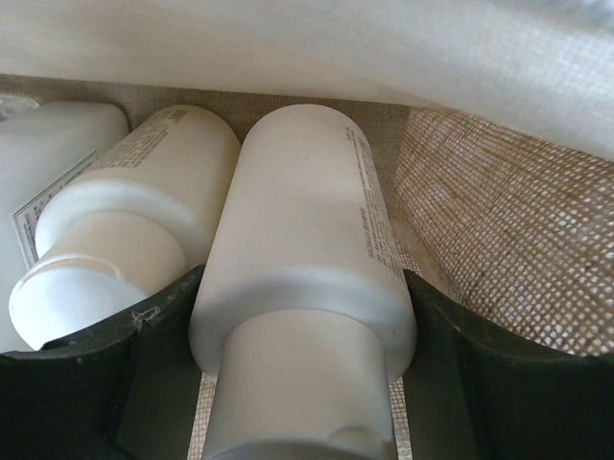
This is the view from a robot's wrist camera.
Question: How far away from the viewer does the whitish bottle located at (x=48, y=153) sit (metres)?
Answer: 0.155 metres

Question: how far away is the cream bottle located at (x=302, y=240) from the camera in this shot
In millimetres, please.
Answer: 103 millimetres

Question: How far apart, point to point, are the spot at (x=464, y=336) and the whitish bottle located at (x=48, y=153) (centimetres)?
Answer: 17.0 centimetres

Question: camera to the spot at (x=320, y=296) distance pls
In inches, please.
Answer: 3.7 inches

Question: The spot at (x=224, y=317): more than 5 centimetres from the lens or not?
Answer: Yep

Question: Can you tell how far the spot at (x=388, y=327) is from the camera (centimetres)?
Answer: 10.1 centimetres

